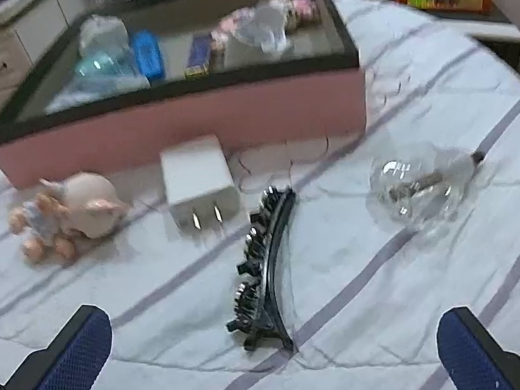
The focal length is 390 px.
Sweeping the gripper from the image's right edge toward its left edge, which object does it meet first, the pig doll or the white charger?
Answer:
the white charger
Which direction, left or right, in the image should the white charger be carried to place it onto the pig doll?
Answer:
left
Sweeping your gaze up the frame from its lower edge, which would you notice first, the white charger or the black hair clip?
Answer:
the black hair clip
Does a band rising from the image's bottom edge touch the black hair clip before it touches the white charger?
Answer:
yes
